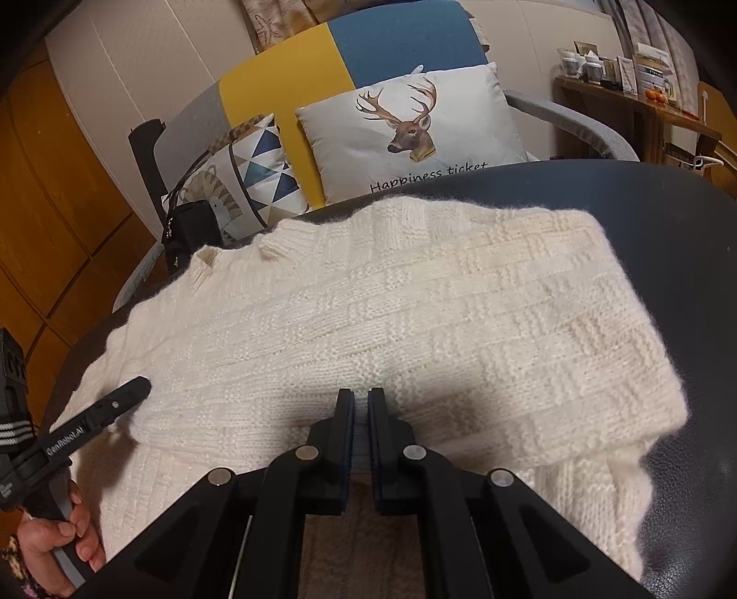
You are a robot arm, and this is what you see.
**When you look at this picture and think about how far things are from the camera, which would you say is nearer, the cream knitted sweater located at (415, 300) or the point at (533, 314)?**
The point at (533, 314) is closer to the camera.

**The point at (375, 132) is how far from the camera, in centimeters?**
It's roughly 51.8 cm from the lens.

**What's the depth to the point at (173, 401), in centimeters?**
15.3 cm.

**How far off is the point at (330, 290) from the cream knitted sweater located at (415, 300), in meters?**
That's roughly 0.054 m.

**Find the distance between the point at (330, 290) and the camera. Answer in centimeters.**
Maybe 16.4 cm.

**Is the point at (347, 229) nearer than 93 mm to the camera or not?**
no

